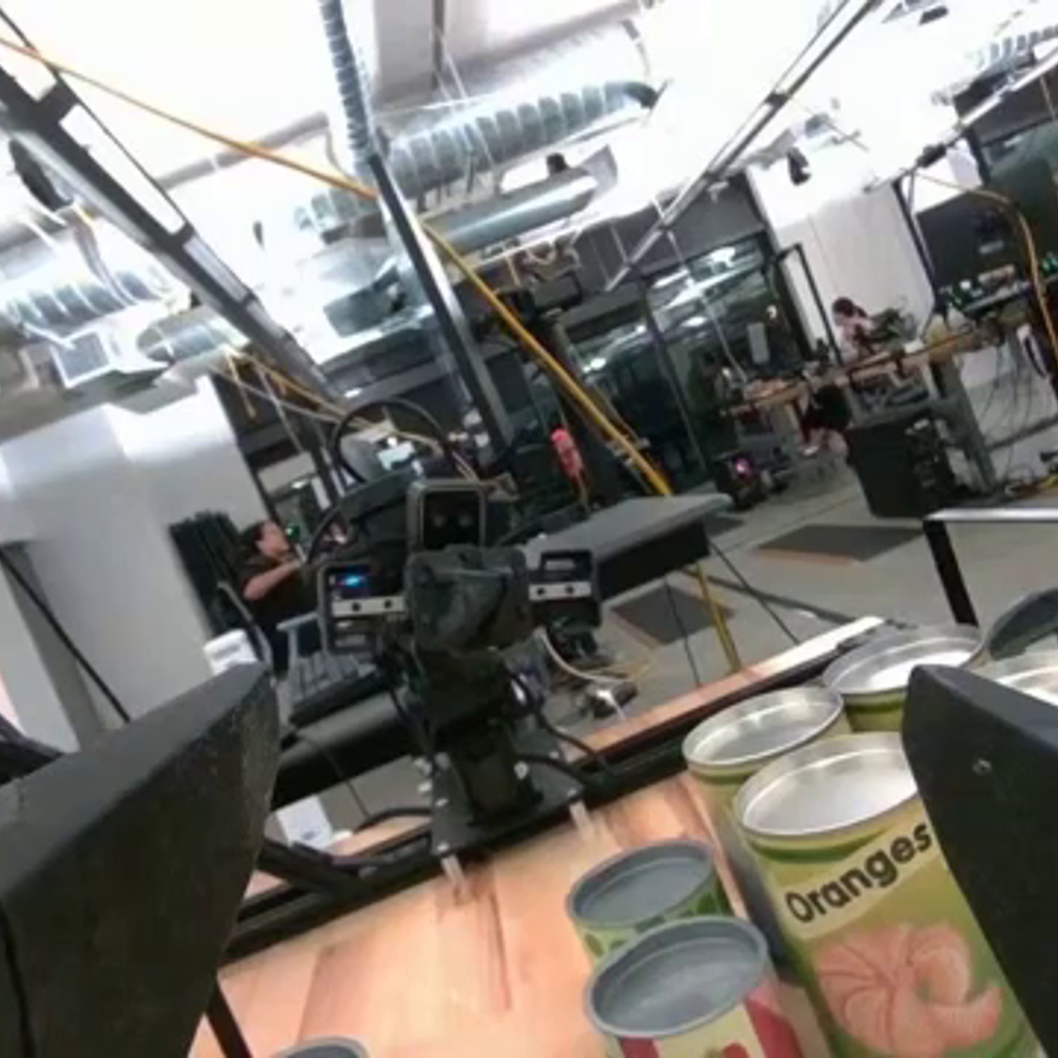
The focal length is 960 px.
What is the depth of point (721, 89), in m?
5.054
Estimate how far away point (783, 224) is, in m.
5.196
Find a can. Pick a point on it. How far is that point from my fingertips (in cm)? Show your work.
Where the fingertips would meet: at (607, 694), depth ~ 10.9 cm
Can: at (683, 988), depth ~ 31.6 cm
Forward = object depth - fingertip depth = 31.6 - 10.9 = 20.7 cm
Right of the fingertips ~ 4.6 cm
Down from the fingertips ~ 13.4 cm
Distance = sqrt(forward**2 + right**2 + down**2) = sqrt(20.7**2 + 4.6**2 + 13.4**2) = 25.1 cm
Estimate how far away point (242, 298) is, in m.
4.227
